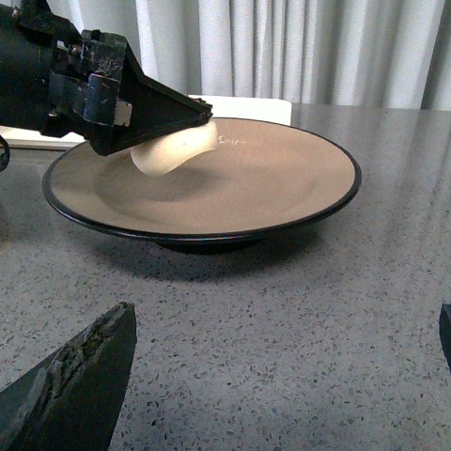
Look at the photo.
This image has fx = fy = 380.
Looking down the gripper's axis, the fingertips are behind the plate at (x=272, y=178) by 213 mm.
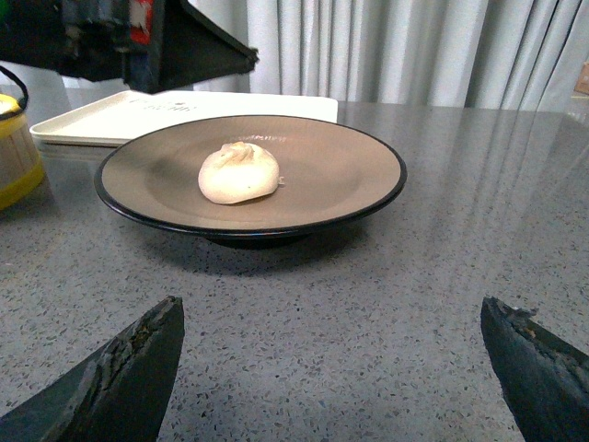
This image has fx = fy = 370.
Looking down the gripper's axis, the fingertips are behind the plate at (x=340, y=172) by 206 mm.
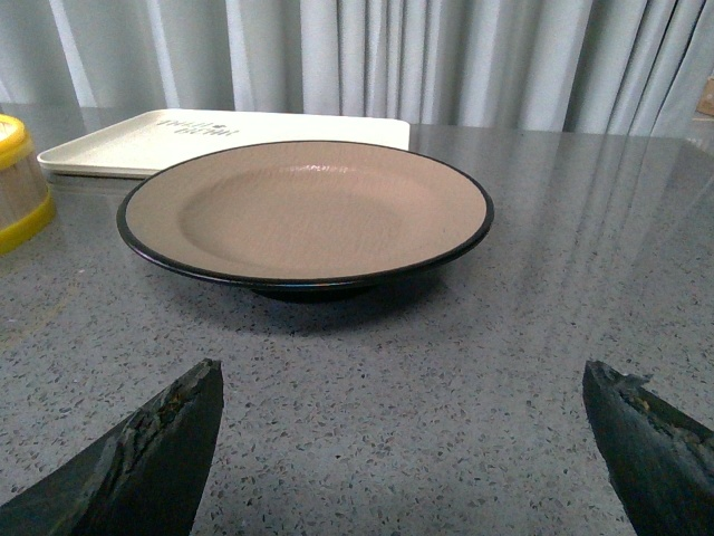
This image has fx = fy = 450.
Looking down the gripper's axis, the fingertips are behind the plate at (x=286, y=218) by 214 mm.
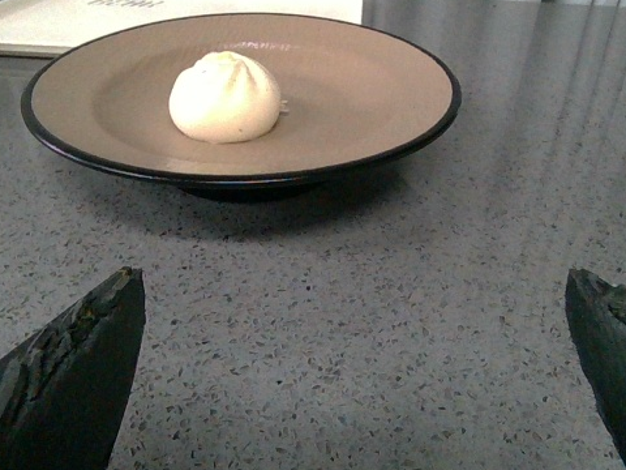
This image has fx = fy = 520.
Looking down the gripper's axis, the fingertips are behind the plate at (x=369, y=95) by 206 mm.
